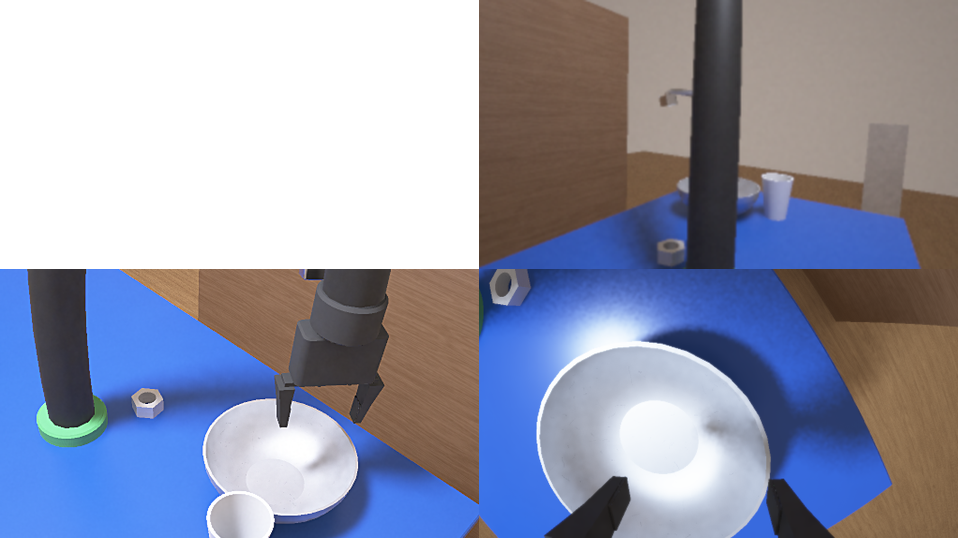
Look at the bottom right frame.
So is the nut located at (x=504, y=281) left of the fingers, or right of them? left
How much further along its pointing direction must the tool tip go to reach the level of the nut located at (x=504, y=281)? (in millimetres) 92 millimetres
